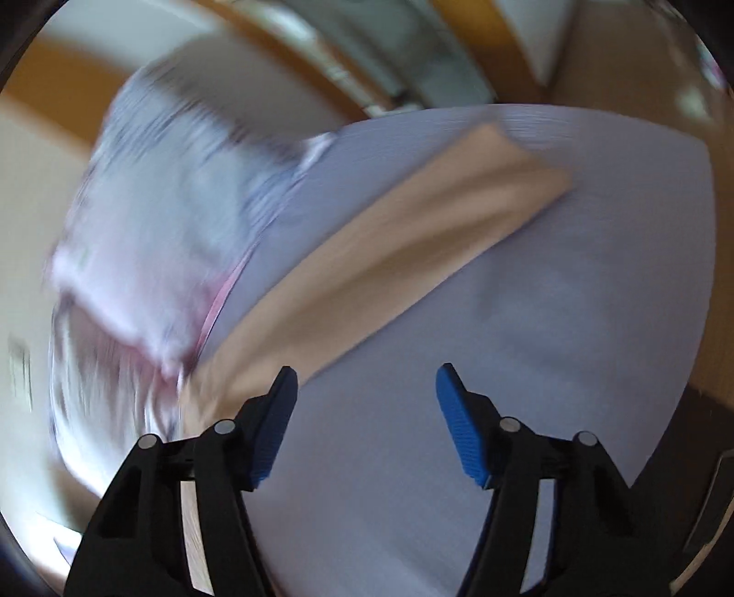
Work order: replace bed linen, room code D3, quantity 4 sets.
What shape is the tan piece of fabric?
A long, narrow strip
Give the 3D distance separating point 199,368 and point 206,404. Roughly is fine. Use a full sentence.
A string stretched from point 199,368 to point 206,404 would measure 4 inches.
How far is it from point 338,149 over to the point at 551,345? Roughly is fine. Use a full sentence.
From point 338,149 to the point at 551,345 it is 15 inches.
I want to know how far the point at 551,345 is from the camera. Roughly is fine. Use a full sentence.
The distance between the lens and the point at 551,345 is 5 inches.
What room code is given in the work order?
D3
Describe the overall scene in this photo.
A bed or similar padded surface with a plain greyish-lavender cover is seen at a tilt, with a long tan strip of cloth lying across it and pale patterned pillows at the left. The two blue-tipped fingers of a black gripper reach in from the bottom. The background is blurry, with wood-coloured trim and a brown floor.
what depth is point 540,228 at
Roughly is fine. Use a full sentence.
Point 540,228 has a depth from the camera of 7 inches.
